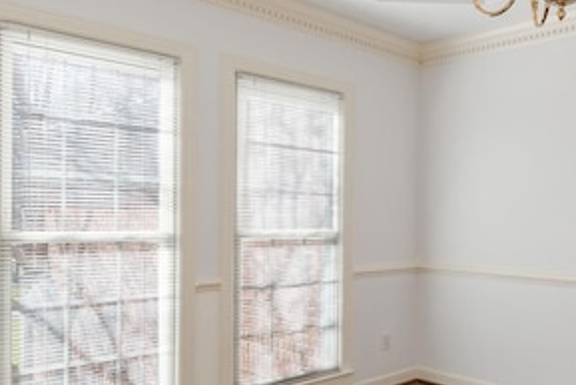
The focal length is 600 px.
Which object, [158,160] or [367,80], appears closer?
[158,160]

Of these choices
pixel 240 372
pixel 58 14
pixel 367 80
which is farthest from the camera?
pixel 367 80

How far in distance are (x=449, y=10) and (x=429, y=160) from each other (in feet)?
3.95

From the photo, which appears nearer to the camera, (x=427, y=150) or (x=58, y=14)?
(x=58, y=14)

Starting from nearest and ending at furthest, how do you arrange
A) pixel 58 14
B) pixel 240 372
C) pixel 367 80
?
1. pixel 58 14
2. pixel 240 372
3. pixel 367 80

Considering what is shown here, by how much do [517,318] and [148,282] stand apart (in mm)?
2395

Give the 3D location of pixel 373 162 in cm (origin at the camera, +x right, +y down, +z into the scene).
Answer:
(65, -22, 438)

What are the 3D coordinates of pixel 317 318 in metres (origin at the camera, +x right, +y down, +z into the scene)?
(0.22, 0.86, 4.07)

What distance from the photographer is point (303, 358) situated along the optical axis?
3.97 metres

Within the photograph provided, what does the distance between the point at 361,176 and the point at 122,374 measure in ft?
6.62

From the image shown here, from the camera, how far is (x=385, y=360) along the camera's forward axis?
4409 mm

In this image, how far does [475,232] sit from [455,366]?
3.37 feet

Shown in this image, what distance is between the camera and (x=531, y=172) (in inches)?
152

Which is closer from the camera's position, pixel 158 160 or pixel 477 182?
pixel 158 160

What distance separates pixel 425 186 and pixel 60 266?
2.65m

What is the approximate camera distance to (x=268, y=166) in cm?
387

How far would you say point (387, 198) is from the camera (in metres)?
4.46

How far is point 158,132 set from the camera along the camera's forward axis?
341cm

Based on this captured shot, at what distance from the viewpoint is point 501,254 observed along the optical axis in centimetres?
403

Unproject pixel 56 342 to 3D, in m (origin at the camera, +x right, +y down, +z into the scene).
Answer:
(-1.06, 0.72, 3.08)

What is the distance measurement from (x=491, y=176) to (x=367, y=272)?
113 cm

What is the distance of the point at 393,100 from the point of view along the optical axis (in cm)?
451

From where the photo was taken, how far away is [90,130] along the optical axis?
319cm
